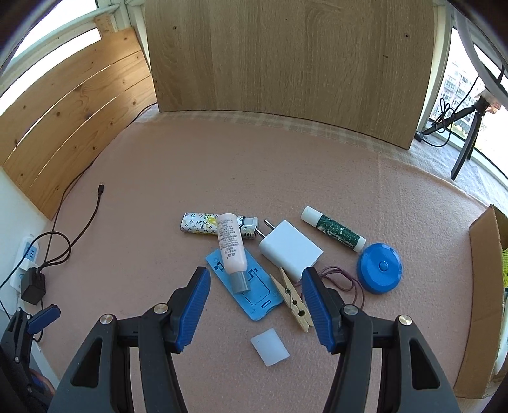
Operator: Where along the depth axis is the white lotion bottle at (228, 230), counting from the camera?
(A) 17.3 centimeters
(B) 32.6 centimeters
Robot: A
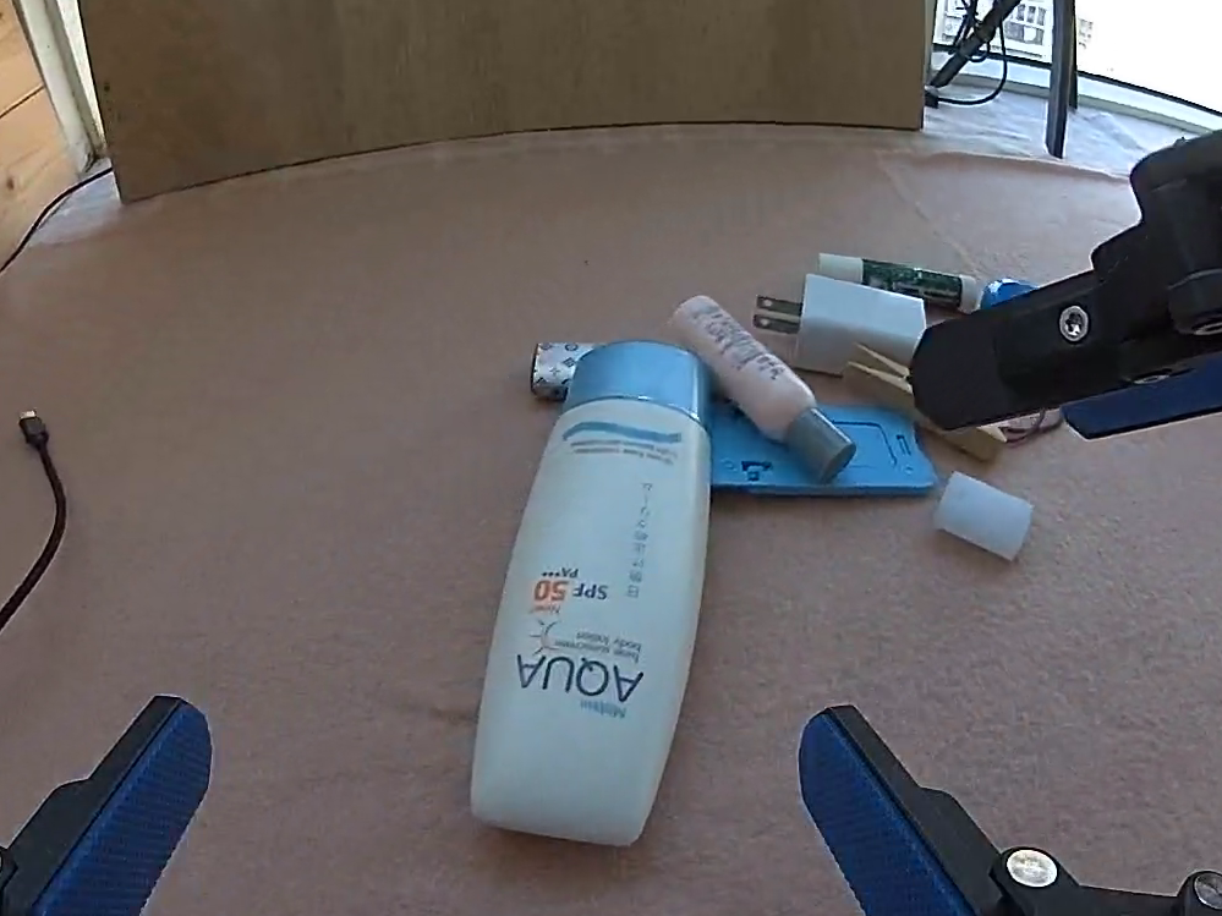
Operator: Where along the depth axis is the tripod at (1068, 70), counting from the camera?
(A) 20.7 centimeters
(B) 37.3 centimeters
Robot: B
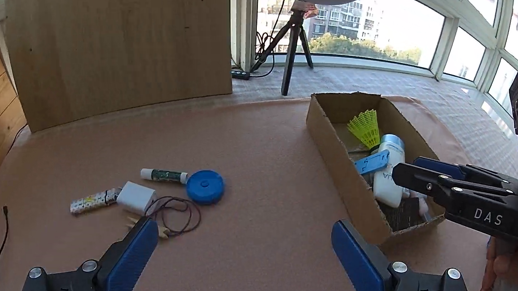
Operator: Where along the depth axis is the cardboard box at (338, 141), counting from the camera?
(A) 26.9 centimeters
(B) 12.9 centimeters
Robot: A
